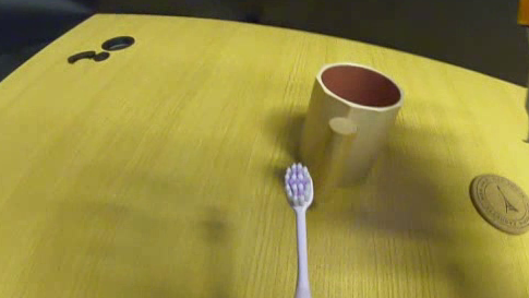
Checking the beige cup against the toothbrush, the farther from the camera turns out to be the beige cup.
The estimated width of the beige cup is 71 mm.
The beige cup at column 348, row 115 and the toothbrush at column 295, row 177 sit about 110 mm from each other.
